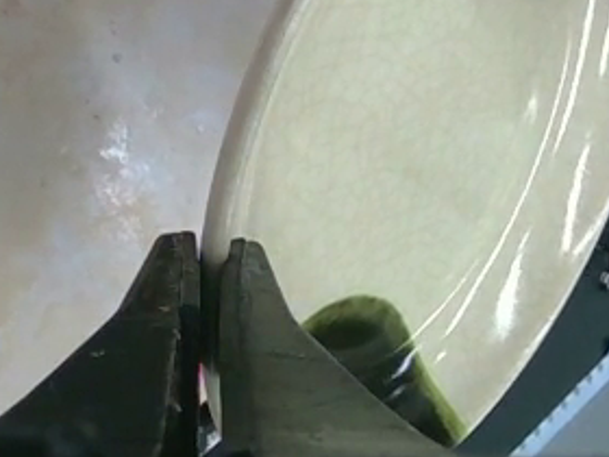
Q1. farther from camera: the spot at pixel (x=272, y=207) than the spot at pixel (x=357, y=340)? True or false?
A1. false

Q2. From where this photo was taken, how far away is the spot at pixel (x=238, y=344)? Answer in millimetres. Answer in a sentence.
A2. The spot at pixel (x=238, y=344) sits about 100 millimetres away.

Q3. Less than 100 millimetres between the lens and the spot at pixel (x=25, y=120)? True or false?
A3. false

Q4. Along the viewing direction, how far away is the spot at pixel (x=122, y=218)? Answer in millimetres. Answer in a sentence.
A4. The camera is 340 millimetres from the spot at pixel (x=122, y=218).

